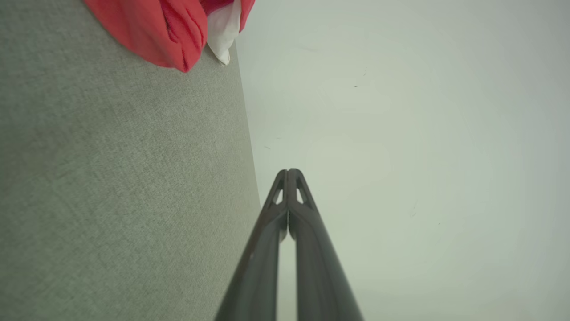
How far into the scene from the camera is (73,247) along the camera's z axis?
12.4cm

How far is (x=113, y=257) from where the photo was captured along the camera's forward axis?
15.1cm

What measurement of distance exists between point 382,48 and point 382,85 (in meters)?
0.089

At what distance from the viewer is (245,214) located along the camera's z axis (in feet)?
1.708

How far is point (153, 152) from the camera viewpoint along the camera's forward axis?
0.189 metres

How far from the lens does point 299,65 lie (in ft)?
1.786

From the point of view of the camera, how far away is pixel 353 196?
2.188ft

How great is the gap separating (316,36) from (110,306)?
593mm

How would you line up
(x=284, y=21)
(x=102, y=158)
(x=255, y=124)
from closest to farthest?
(x=102, y=158) → (x=284, y=21) → (x=255, y=124)

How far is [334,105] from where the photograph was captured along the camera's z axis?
0.588m

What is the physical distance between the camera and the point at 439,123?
55.1 cm

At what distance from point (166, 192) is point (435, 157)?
0.643 meters

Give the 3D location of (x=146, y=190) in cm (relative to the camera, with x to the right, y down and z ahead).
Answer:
(-11.9, 1.6, 18.0)

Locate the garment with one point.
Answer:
(174, 30)

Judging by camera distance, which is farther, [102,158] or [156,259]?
[156,259]

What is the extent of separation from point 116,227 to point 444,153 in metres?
0.694

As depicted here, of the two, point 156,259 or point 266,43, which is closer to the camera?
point 156,259

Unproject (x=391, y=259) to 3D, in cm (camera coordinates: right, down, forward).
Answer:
(35.4, 29.6, 71.5)
